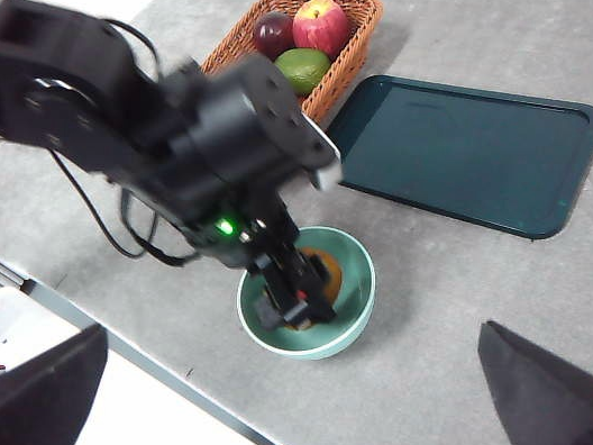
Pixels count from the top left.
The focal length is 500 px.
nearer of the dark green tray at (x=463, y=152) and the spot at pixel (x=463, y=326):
spot at pixel (x=463, y=326)
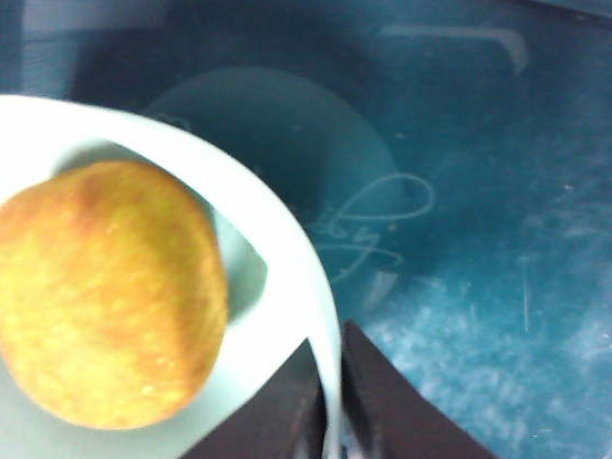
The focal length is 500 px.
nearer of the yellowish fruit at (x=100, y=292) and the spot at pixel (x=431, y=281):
yellowish fruit at (x=100, y=292)
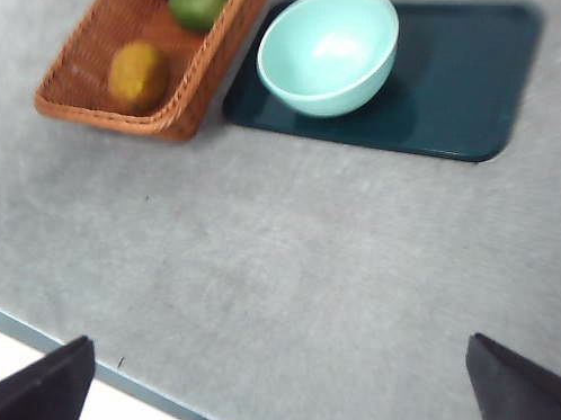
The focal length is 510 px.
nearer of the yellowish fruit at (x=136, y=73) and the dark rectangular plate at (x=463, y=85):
dark rectangular plate
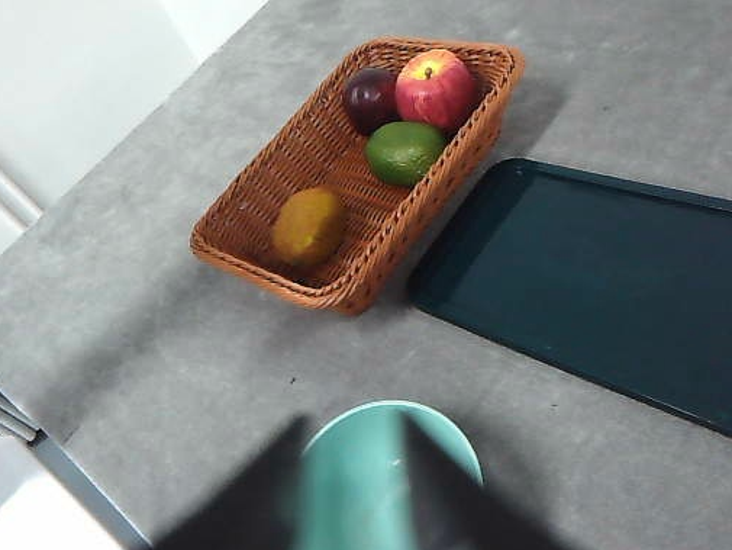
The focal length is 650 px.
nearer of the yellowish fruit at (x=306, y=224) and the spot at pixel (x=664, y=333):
spot at pixel (x=664, y=333)
